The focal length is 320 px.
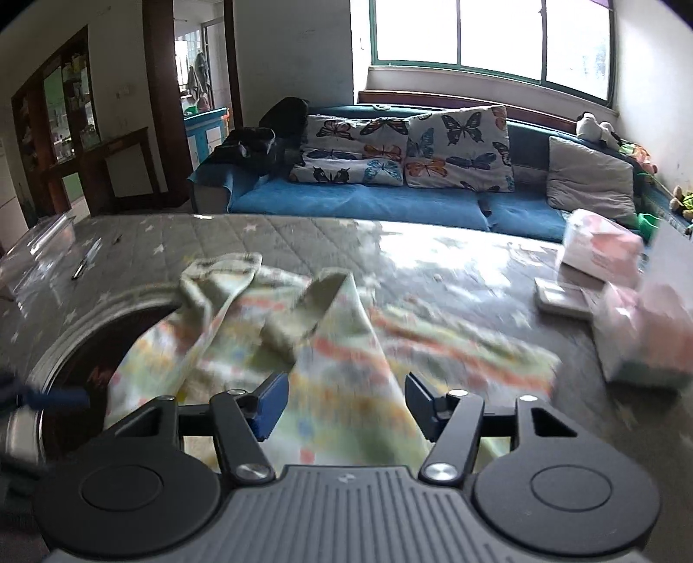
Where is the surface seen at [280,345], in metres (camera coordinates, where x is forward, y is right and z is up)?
(0.256, -0.054, -0.036)

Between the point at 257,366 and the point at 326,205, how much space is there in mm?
1141

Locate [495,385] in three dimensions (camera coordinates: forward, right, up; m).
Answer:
(0.226, 0.116, -0.066)

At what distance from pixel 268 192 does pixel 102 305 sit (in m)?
1.257

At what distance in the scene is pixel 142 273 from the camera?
385mm

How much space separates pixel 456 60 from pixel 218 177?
2056 mm

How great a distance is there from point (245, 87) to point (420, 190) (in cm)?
139.0

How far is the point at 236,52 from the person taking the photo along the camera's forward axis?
1.575m

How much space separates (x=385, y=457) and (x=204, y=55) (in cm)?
455.5

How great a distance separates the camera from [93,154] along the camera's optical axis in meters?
1.840

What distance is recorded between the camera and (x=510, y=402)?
21.1cm

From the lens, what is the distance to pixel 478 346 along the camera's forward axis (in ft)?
0.856

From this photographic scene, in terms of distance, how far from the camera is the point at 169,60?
174.7cm

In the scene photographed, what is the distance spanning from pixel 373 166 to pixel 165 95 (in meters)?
1.906

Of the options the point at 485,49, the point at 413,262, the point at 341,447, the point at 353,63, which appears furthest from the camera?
the point at 485,49

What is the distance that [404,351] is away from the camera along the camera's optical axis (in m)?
0.262

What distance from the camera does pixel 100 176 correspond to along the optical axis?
7.361ft

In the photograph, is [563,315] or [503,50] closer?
[563,315]

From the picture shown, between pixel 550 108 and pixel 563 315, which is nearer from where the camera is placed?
pixel 563 315

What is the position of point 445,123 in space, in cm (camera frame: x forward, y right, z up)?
(146.6, 52.1, 94.2)

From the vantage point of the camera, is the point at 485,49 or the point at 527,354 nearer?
the point at 527,354

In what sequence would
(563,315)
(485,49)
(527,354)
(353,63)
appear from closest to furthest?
(527,354) < (563,315) < (353,63) < (485,49)

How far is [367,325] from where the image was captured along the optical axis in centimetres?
26.4
